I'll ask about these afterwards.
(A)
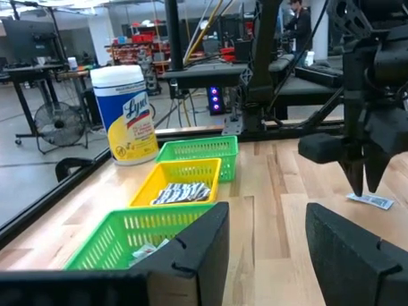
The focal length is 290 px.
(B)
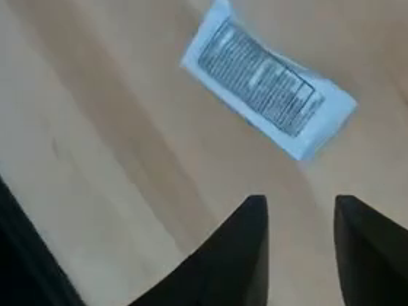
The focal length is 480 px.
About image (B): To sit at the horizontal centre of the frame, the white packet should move left.
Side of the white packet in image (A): right.
